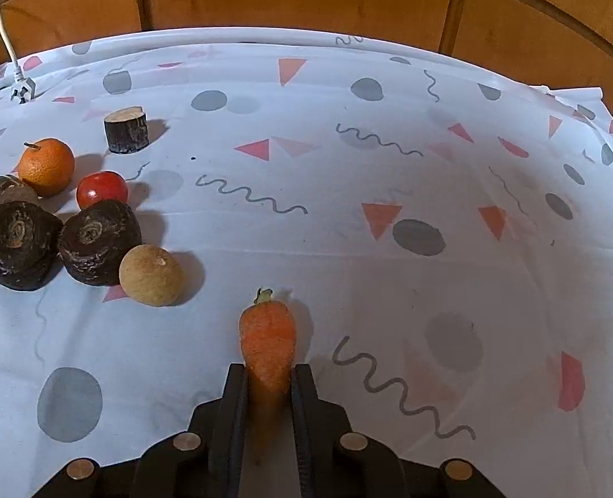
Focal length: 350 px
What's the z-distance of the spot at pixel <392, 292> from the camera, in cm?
about 16.0 cm

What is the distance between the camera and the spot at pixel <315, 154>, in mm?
about 231 mm

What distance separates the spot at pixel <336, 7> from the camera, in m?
about 0.353 m

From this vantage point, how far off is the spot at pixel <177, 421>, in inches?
about 4.2 in

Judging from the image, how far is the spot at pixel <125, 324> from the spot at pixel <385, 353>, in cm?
about 11.1 cm

